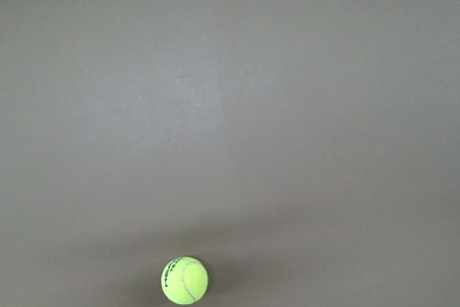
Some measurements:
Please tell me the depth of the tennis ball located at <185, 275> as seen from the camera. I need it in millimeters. It's about 500 millimeters away.
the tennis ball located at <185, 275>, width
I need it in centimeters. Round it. 6 centimeters, roughly.
